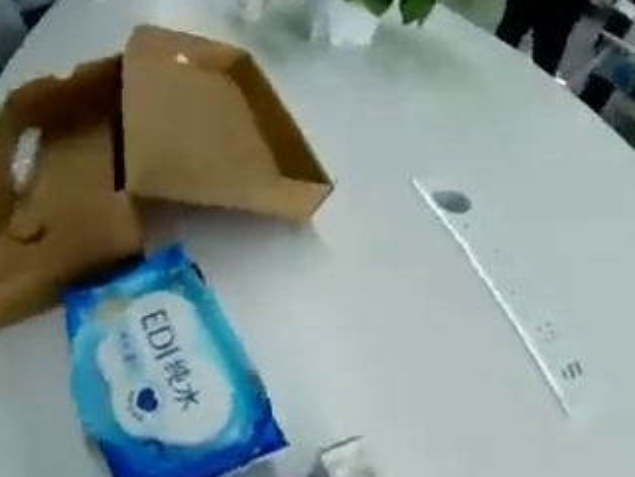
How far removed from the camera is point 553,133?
62.5 cm

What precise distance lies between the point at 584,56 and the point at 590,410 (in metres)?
5.002

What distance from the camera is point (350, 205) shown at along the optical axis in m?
0.406

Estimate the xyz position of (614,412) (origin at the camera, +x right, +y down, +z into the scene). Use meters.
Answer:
(0.269, 0.142, 0.280)

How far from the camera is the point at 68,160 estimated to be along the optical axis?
1.384 ft

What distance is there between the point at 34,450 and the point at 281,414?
0.612ft

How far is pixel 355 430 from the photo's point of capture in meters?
0.255

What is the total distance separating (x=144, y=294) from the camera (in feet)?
0.895

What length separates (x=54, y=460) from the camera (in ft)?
0.702

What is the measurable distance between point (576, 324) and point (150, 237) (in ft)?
1.342

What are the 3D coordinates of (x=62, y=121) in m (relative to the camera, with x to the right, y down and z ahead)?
(-0.326, -0.172, 0.452)

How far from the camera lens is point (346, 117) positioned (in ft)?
1.719

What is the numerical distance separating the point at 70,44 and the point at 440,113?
0.761 metres

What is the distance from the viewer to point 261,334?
0.980 ft

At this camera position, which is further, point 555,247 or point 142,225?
point 555,247

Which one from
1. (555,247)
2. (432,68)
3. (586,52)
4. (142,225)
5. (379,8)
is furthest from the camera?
(586,52)

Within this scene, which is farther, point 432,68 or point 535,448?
point 432,68

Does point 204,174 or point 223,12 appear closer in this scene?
point 204,174

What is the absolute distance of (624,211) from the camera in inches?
20.05

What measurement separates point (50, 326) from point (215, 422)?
180 millimetres

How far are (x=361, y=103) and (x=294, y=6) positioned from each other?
1.674 feet

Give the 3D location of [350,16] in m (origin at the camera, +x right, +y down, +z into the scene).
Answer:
(0.046, -0.400, 0.662)

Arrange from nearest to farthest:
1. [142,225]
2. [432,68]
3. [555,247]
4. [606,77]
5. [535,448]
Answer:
[535,448] → [142,225] → [555,247] → [432,68] → [606,77]
